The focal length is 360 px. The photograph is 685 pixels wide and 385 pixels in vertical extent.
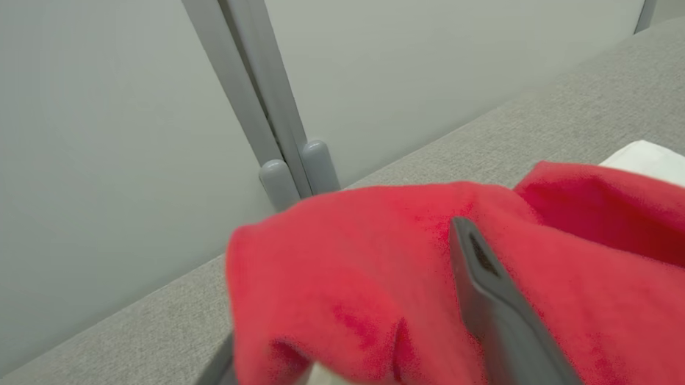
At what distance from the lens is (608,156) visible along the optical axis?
0.224m

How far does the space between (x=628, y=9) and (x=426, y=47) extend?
1.646 ft

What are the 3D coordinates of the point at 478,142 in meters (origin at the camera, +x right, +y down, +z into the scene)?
(0.109, -0.040, 0.279)

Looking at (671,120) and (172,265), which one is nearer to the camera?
(671,120)

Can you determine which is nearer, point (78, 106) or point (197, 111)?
point (78, 106)

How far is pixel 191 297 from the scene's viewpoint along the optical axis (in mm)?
215

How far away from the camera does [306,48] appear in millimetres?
441

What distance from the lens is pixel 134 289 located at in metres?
0.500

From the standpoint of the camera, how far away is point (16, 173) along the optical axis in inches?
14.66

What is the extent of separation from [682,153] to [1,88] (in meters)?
0.544

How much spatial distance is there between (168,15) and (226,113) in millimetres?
112

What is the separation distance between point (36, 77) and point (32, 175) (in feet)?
0.334

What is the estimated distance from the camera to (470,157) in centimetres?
26.5

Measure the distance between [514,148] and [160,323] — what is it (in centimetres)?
25.8

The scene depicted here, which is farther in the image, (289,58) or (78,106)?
(289,58)

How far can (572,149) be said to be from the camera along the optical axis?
23.9 centimetres

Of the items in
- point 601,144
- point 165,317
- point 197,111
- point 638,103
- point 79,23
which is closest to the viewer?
point 165,317

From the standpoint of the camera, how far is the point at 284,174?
510mm

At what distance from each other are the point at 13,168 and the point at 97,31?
0.159m

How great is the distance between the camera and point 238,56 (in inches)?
16.22

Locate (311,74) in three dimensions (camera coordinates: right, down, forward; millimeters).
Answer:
(-38, -148, 462)

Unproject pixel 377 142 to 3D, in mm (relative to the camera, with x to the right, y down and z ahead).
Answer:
(56, -78, 567)

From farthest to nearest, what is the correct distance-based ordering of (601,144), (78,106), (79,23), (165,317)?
(78,106) → (79,23) → (601,144) → (165,317)
